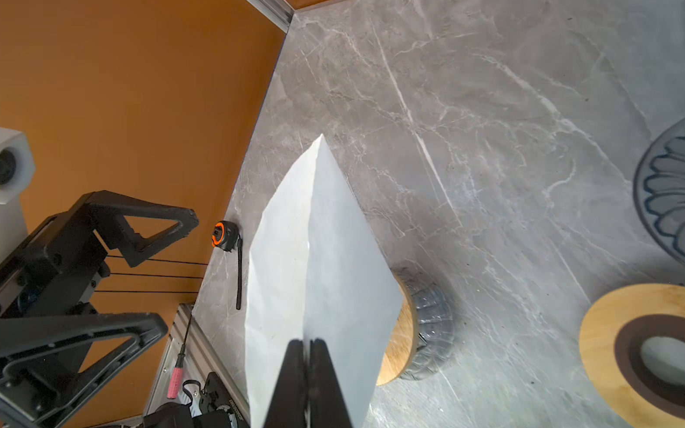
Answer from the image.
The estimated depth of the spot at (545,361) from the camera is 29.3 centimeters.
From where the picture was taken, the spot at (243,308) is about 56.1 centimeters away.
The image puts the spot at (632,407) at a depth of 24.0 centimeters.
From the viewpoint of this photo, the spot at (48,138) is 45.0 centimeters away.
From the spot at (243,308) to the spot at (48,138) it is 44.6 centimeters.
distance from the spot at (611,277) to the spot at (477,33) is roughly 28.9 centimeters
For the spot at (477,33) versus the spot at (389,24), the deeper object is the spot at (389,24).
